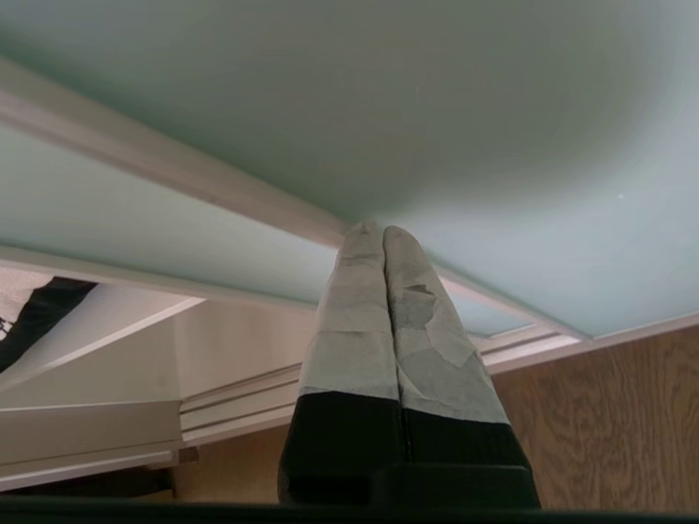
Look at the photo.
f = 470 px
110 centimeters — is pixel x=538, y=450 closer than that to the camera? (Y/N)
Y

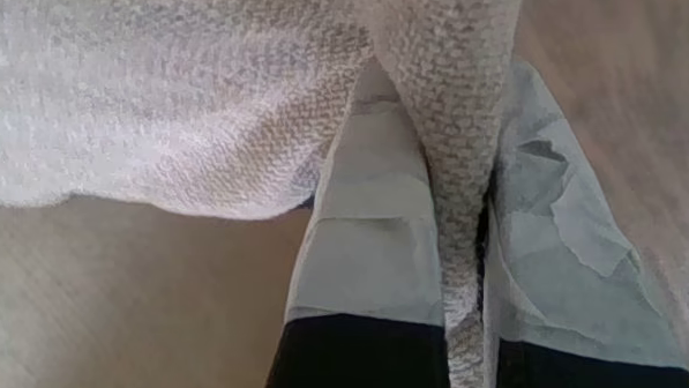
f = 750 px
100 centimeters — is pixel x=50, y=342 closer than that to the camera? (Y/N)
Y

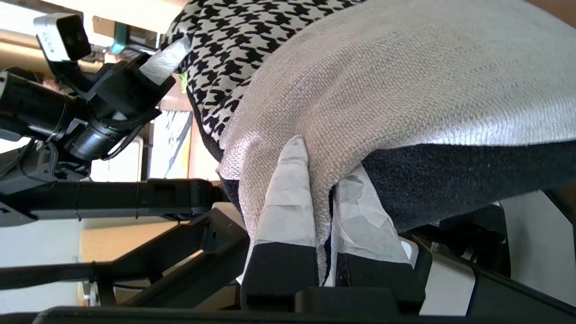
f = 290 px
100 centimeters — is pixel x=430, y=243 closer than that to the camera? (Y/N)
Y

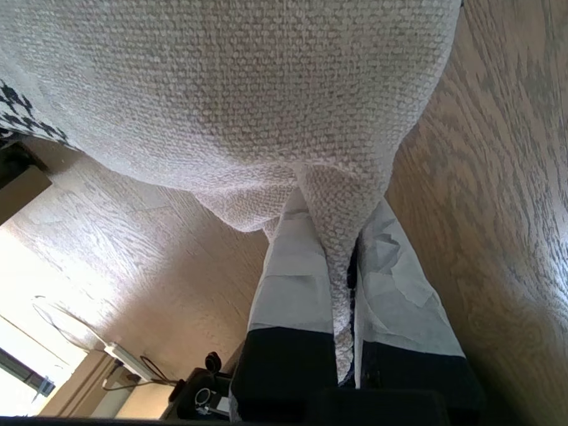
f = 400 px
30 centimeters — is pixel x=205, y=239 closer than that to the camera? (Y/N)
N

